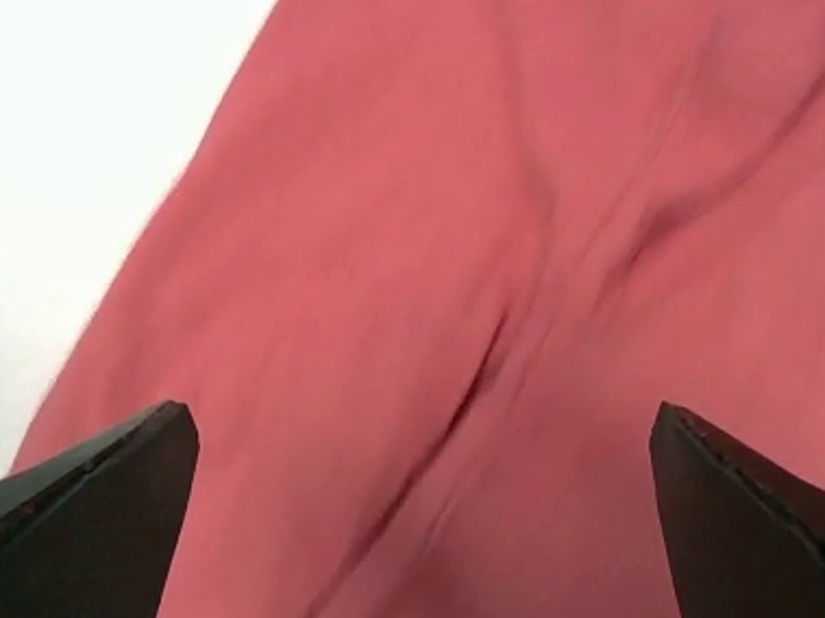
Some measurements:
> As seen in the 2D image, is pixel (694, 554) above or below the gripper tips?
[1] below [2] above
1
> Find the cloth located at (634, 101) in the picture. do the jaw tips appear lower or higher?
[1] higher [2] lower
2
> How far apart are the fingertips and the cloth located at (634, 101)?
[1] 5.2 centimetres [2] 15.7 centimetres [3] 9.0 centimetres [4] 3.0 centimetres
2
